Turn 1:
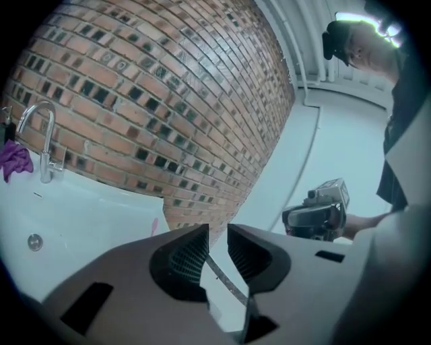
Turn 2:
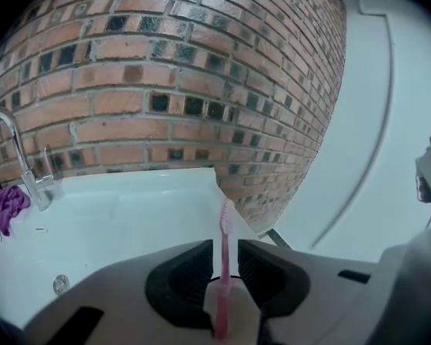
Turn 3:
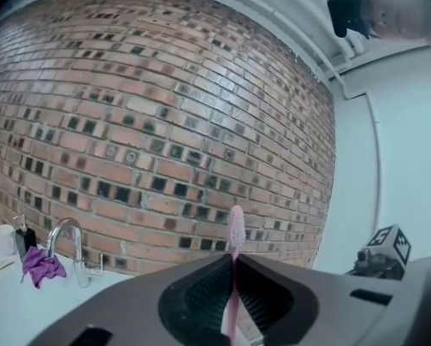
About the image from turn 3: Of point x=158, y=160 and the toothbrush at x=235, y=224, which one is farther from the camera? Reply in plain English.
Point x=158, y=160 is the more distant one.
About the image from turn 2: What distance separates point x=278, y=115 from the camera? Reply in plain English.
Estimated at 39.8 cm.
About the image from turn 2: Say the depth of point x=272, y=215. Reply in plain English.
That's 89.6 cm.
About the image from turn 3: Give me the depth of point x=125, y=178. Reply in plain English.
Its depth is about 38.9 cm.
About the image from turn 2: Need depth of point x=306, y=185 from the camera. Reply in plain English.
That's 79.4 cm.
